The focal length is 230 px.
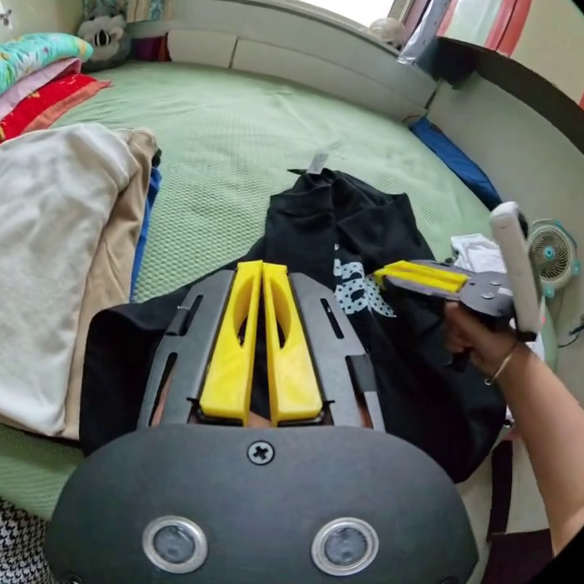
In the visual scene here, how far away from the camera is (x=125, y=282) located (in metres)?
0.17

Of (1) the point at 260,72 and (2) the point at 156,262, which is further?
(1) the point at 260,72

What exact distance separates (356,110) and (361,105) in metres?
0.24

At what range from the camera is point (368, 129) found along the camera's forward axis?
804mm

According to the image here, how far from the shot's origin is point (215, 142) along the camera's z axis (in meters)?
0.39

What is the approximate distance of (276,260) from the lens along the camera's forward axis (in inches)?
10.84

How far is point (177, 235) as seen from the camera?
0.841 feet

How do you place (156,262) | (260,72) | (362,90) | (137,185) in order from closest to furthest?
(137,185)
(156,262)
(260,72)
(362,90)

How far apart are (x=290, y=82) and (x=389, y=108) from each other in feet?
2.31

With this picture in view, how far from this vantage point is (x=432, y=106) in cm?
114.2

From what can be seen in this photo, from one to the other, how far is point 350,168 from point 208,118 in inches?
14.67

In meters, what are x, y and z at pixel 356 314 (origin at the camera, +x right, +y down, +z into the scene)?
(0.081, 0.028, 0.289)

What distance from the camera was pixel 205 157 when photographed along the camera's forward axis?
35.0 centimetres

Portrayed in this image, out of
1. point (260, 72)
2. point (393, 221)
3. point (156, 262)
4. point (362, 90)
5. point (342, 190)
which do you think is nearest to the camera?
point (156, 262)

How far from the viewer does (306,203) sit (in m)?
0.31

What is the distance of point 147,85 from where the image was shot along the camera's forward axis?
509 millimetres

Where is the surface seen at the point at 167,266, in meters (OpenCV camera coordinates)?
(-0.138, -0.028, 0.234)

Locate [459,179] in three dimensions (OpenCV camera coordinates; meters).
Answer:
(0.843, -0.526, 0.904)

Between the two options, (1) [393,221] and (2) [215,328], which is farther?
(1) [393,221]

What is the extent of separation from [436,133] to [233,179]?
1.40 meters

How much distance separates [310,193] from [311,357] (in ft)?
0.93

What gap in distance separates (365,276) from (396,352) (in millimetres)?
113

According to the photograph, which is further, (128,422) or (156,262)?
(156,262)
